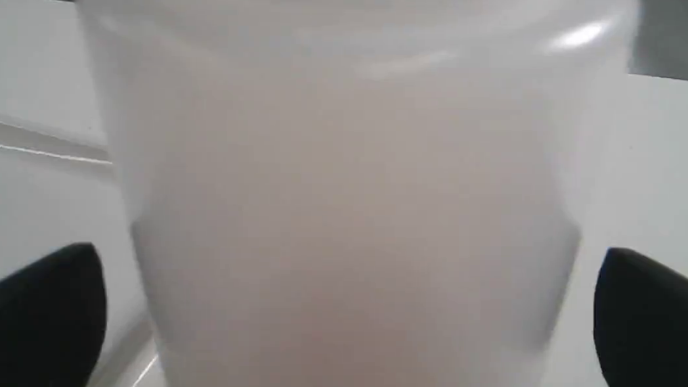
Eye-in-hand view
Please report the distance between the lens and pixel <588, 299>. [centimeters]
22.5 cm.
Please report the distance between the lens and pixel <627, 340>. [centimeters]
9.6 cm.
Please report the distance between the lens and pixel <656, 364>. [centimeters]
8.9 cm.
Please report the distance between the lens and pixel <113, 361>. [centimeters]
18.5 cm.
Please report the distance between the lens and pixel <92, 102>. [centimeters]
31.6 cm.
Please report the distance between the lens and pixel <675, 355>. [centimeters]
8.6 cm.
